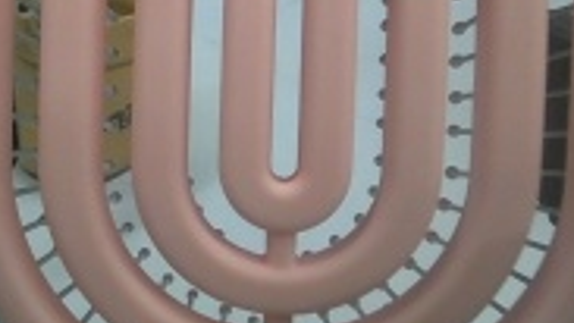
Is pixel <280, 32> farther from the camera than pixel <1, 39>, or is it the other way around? pixel <280, 32>
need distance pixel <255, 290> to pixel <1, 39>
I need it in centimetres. 3.6 cm
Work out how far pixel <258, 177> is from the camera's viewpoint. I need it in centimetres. 7.0 cm
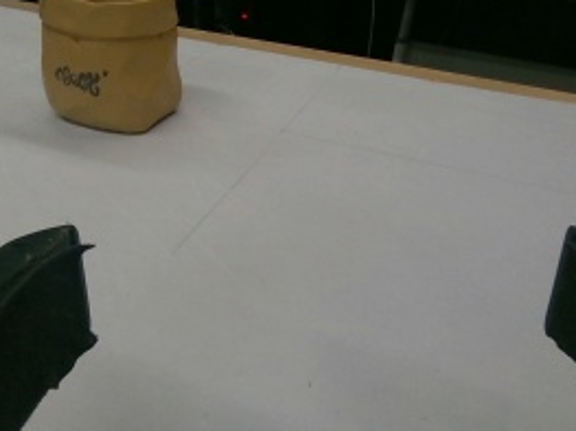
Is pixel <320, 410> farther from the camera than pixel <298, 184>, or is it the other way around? pixel <298, 184>
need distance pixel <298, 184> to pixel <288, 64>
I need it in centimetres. 20.1 cm
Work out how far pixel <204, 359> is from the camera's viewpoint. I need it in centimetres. 16.1 cm
